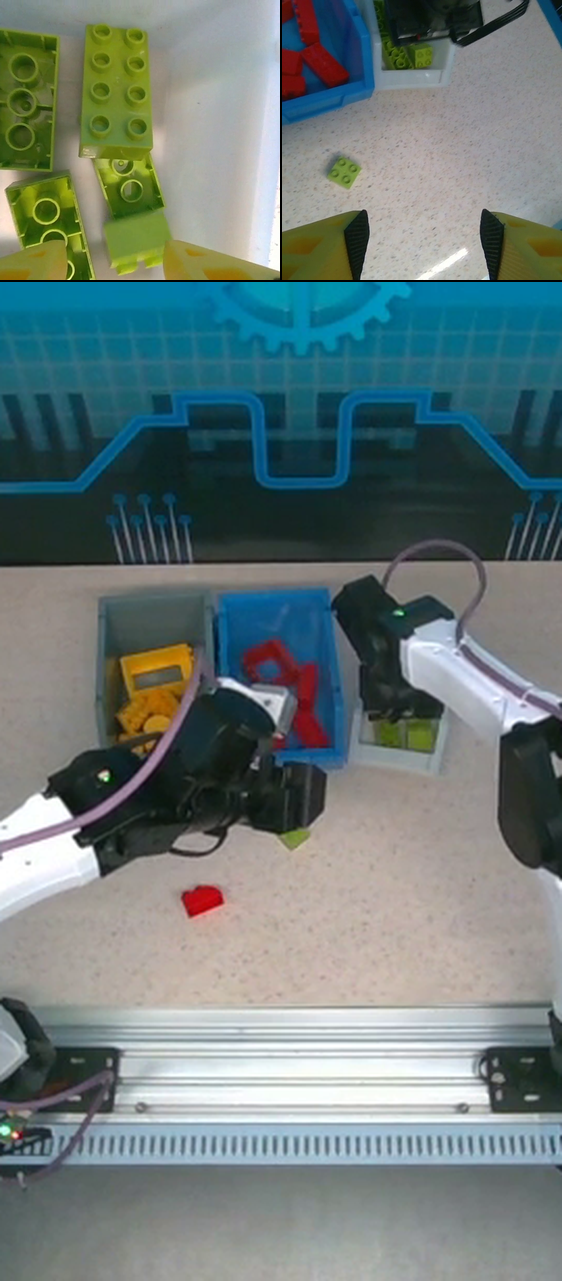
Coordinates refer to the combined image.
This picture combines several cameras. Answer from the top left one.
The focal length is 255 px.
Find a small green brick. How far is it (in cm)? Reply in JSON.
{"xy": [136, 245], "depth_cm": 12.4}
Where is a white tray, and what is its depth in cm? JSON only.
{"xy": [214, 129], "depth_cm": 10.3}
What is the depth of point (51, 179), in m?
0.12
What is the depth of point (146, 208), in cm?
14.4
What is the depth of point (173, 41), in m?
0.13
